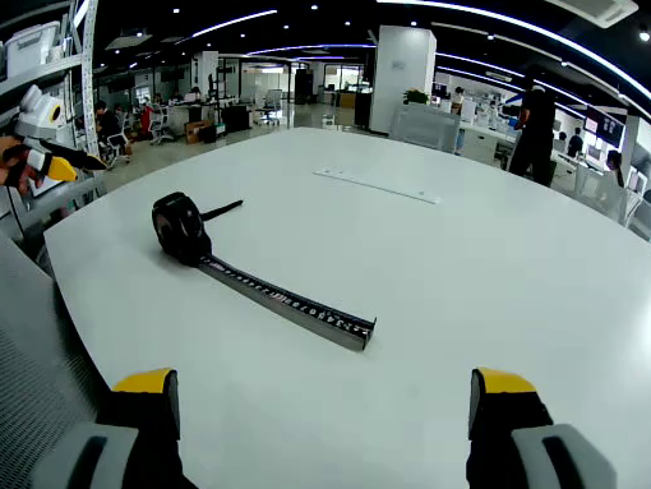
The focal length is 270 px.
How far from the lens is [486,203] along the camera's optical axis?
1.855 ft

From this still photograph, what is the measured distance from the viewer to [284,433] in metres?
0.165

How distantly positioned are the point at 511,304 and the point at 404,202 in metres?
0.301

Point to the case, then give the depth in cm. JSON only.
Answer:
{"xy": [178, 225], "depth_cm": 29.7}

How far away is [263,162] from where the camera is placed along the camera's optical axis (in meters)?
0.705

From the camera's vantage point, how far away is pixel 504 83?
456.9 centimetres

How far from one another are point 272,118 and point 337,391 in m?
5.680

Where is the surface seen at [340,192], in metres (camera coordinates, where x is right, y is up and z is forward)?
(0.030, 0.107, 0.546)

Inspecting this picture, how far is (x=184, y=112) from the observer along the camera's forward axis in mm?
4000

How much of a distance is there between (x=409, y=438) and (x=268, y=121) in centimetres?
560.3

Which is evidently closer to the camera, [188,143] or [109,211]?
[109,211]

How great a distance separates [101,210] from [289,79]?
6016 millimetres

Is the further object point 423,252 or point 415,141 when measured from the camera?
point 415,141

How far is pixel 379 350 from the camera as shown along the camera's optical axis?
23.7 centimetres

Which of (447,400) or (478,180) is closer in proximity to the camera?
(447,400)

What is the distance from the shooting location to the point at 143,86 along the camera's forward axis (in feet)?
15.332

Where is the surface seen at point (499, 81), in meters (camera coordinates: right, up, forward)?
(4.189, 3.963, 4.614)

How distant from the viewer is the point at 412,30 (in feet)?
13.031
